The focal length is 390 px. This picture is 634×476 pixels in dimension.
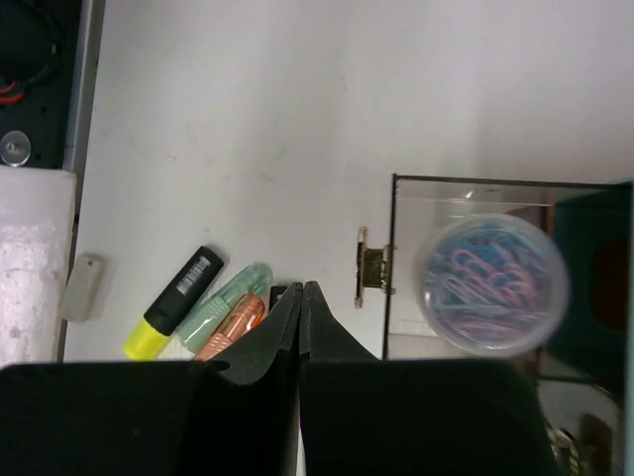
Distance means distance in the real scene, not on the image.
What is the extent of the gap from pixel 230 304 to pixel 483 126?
0.232 metres

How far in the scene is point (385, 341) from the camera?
0.296m

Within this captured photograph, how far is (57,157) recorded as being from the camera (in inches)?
12.99

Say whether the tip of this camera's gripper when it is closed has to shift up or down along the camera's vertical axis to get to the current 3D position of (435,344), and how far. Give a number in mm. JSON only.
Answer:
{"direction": "down", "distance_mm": 58}

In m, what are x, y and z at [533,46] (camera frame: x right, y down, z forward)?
(0.157, -0.142, 0.283)

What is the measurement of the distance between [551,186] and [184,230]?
11.08 inches

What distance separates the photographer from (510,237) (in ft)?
0.534

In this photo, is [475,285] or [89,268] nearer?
[475,285]

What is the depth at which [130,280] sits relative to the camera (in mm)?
325

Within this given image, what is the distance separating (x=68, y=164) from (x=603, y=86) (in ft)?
1.389

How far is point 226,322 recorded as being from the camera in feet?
0.947

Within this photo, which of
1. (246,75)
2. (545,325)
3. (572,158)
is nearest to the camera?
(545,325)

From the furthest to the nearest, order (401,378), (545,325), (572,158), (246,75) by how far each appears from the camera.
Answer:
(246,75)
(572,158)
(545,325)
(401,378)

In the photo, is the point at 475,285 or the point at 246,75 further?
the point at 246,75

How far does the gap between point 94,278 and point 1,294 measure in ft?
0.317

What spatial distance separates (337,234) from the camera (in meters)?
0.302

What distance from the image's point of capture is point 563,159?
0.918 ft

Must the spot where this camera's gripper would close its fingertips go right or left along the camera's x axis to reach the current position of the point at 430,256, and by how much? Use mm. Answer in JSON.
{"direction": "right", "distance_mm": 53}

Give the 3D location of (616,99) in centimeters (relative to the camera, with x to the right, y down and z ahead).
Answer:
(21.2, -10.0, 27.5)

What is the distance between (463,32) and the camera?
29.0cm

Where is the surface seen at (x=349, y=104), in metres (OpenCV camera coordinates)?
(0.023, -0.105, 0.301)

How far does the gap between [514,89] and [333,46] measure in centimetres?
14.0

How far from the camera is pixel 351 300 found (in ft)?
0.986

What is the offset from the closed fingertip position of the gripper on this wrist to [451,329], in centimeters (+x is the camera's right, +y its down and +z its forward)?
(6.1, 1.8, 1.6)

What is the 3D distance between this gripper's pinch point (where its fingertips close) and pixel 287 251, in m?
0.159

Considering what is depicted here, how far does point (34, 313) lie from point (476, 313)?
0.357 metres
